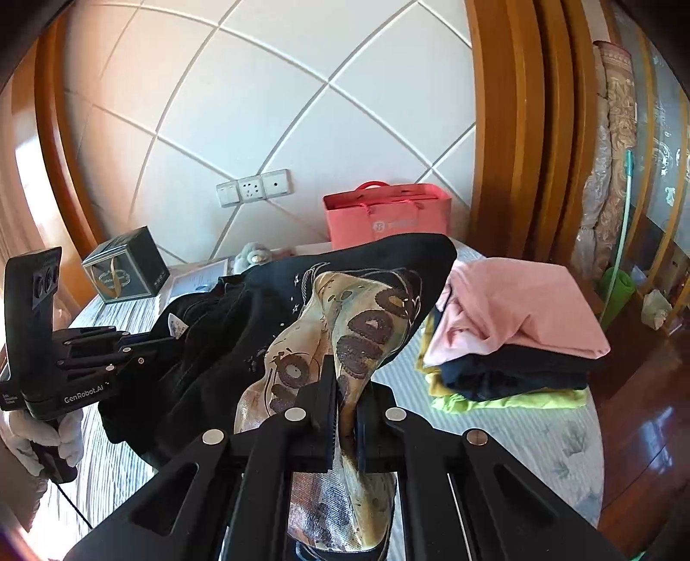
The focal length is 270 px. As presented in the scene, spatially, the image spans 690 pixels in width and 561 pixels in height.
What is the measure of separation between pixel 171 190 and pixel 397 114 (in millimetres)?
820

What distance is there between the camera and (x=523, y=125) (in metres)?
0.53

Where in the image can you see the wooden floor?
[638, 388]

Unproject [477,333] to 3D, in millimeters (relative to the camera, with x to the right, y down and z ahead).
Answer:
(148, 44, 264)

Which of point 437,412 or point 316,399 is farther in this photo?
point 437,412

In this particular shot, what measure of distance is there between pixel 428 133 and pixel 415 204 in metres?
0.39

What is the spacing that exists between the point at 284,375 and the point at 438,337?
226mm

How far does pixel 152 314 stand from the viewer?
22.87 inches

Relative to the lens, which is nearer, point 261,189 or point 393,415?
point 393,415

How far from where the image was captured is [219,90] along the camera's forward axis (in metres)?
0.58

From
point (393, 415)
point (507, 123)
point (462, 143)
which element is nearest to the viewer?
point (393, 415)

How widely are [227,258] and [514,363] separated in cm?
74.8

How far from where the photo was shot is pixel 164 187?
76.5 cm

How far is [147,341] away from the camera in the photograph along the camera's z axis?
17.1cm

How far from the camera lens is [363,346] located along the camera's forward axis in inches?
4.12

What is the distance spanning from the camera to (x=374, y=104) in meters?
0.65

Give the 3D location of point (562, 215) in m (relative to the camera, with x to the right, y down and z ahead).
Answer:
(0.839, -0.297, 0.723)

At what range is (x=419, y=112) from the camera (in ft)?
2.18
